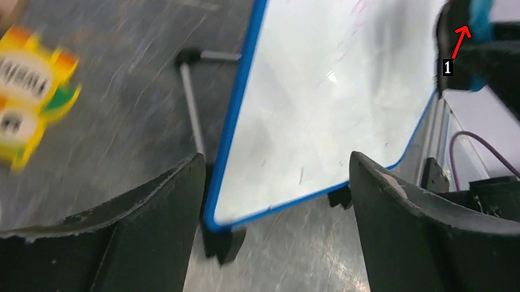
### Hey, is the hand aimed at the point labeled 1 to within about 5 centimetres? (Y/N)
N

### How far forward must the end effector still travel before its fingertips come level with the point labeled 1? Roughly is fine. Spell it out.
eight centimetres

